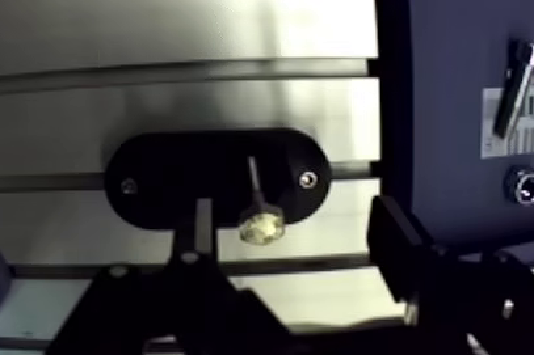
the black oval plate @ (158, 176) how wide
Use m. approx. 0.043 meters
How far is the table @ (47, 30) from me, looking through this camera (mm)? approx. 217 millimeters
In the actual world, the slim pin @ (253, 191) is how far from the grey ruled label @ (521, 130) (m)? approx. 0.146 meters
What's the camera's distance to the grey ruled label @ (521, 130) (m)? approx. 0.224 meters
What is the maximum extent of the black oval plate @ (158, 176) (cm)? approx. 10.4 centimeters
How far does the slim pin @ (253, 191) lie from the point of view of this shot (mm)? approx. 212 millimeters
